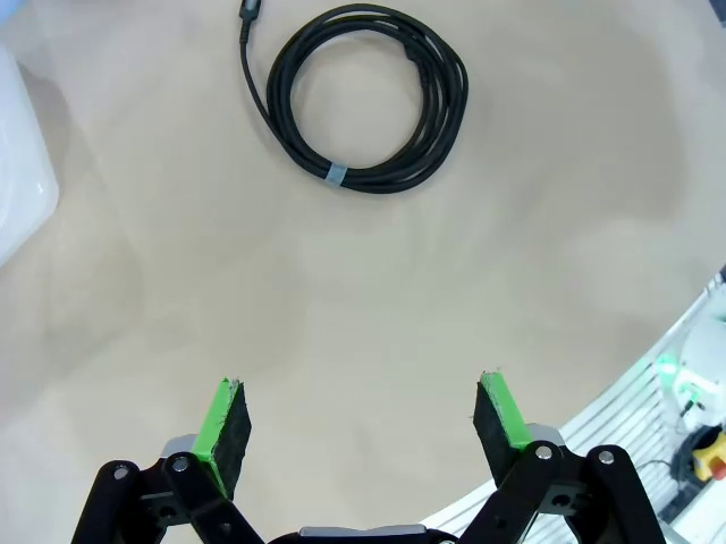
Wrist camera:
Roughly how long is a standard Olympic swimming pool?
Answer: 50 metres
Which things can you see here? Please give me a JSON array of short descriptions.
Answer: ["coiled black cable", "black gripper jaws with green edges", "white translucent plastic object", "white slatted surface", "yellow and red object", "beige surface"]
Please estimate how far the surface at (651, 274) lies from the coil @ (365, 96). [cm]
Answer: Approximately 32.4 cm.
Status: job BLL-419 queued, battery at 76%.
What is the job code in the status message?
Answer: BLL-419
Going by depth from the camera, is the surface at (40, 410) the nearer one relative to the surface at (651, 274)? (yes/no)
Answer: yes
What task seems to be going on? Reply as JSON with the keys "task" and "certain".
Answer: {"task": "possibly getting ready to pick up a coiled black cable", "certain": false}
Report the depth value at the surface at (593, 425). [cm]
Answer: That's 52.8 cm.
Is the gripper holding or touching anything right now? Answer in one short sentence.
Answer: No, its jaws are open and empty.
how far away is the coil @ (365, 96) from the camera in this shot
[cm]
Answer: Roughly 27.9 cm.
